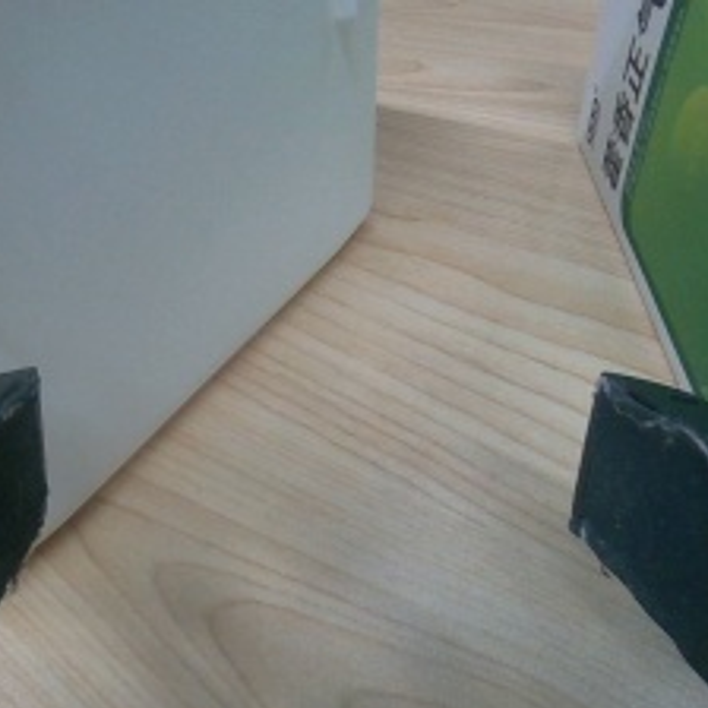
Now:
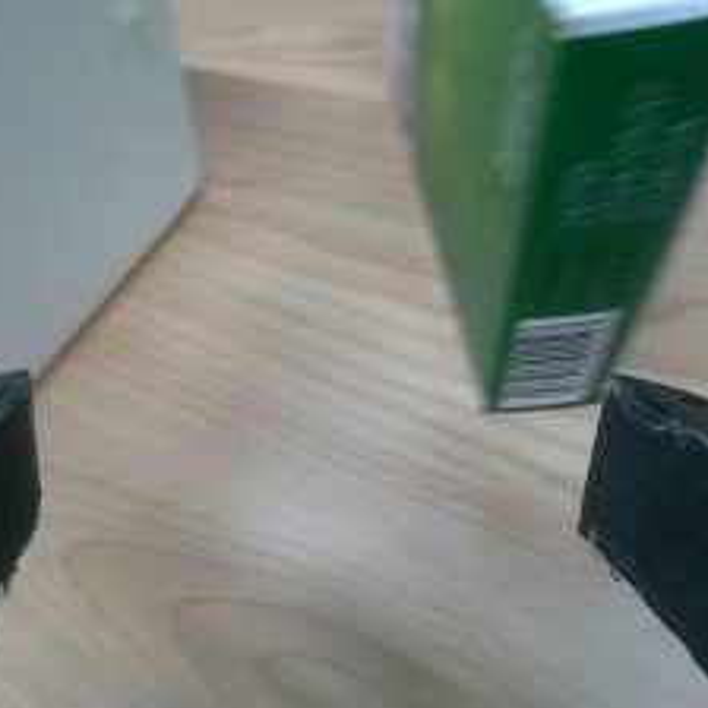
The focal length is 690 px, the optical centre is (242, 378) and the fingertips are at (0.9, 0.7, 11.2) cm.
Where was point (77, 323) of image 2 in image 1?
[231, 350]
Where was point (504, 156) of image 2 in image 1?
out of view
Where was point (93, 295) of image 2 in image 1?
[251, 321]
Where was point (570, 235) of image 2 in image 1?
out of view
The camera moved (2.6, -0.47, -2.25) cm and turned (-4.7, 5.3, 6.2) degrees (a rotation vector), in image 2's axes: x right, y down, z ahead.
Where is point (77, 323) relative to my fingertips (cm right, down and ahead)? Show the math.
Same point in image 1: (231, 350)
Lens distortion: small
Without the rotation = (231, 350) rotated by (4.7, -5.3, -6.2) degrees = (161, 298)
Parallax in x = 161 − 77 = 84 px
Pixels from centre = 161 − 242 = -81 px
Depth = (focal length × move right − pixels from centre × move ahead) / parallax = (690 × 2.6 − (-81) × (-2.25)) / 84 = (1794 − 182.25) / 84 = 1611.75 / 84 = 19.2 cm
Right of the camera = (x − centre x) × depth / focal length = (77 − 242) × 19.2 / 690 = -4.6 cm
Down from the camera = (y − centre y) × depth / focal length = (323 − 378) × 19.2 / 690 = -1.5 cm
Offset = (right, down, depth) − fingertips = (-4.6, -1.5, 19.2) − (0.9, 0.7, 11.2) = (-5.5, -2.2, 8.0) cm
If I closed now, would that point be between the fingertips? no
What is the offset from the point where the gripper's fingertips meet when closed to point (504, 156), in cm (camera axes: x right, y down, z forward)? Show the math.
Same point in image 1: out of view, so can't triangulate
Estimated depth ≈ 12.1 cm
Right of the camera = (x − centre x) × depth / focal length = (504 − 242) × 12.1 / 690 = 4.6 cm
Down from the camera = (y − centre y) × depth / focal length = (156 − 378) × 12.1 / 690 = -3.9 cm
Offset = (right, down, depth) − fingertips = (4.6, -3.9, 12.1) − (0.9, 0.7, 11.2) = (3.7, -4.6, 0.9) cm
If I closed now, would that point be between the fingertips? no
